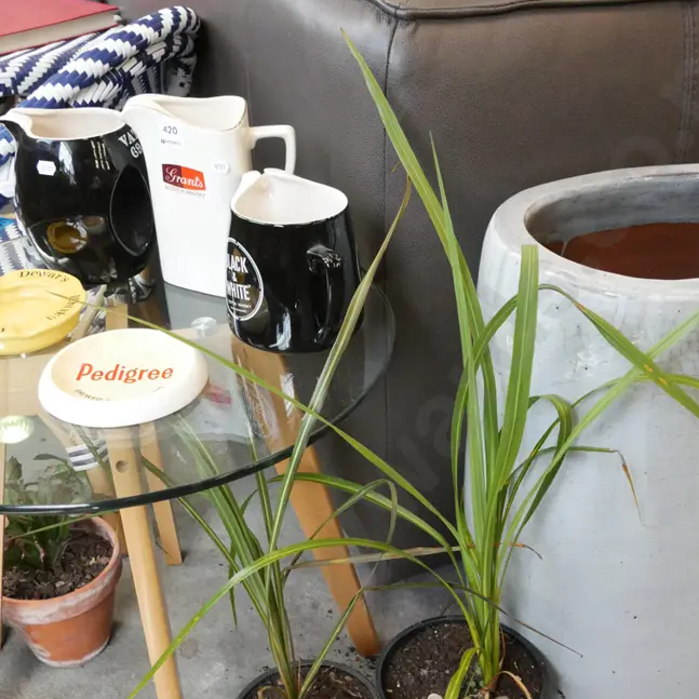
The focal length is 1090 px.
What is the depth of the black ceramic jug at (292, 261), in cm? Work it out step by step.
Opposite edges: (281, 170), (281, 354)
Physical size: about 17.6 cm
Apparent size = 354 - 170 = 184 px
Distance from the camera = focal length * physical size / apparent size = 1090 * 17.6 / 184 = 104.3 cm
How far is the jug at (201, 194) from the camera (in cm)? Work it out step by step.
Opposite edges: (220, 96), (220, 298)
Physical size: about 20.7 cm
Apparent size = 298 - 96 = 202 px
Distance from the camera = focal length * physical size / apparent size = 1090 * 20.7 / 202 = 111.7 cm
